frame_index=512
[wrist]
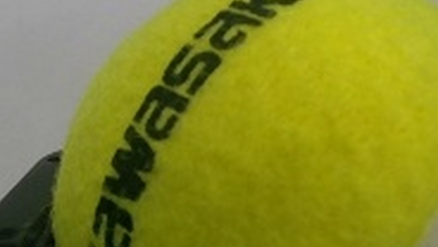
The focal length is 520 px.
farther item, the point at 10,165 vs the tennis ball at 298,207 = The point at 10,165
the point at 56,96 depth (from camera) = 8.8 in
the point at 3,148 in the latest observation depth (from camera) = 8.2 in
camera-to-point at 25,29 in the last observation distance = 9.2 in
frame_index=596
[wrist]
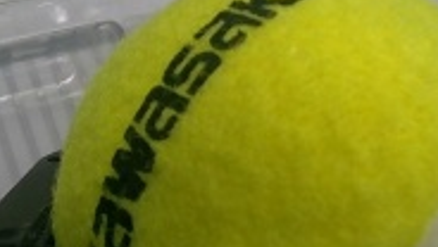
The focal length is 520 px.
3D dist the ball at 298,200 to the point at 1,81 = 8.5 in
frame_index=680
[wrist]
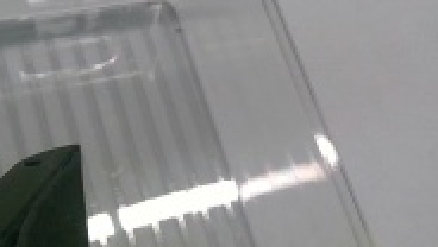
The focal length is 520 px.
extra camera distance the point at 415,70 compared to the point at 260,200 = 1.8 in
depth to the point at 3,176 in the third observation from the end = 8.0 in
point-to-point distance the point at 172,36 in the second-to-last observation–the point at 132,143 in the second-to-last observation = 0.4 in
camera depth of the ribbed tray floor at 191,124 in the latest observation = 8.7 in
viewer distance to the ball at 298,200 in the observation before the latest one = 1.5 in
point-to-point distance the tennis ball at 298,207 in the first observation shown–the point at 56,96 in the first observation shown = 7.9 in
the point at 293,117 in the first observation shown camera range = 1.5 in
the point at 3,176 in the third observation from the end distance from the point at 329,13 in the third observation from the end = 7.4 in
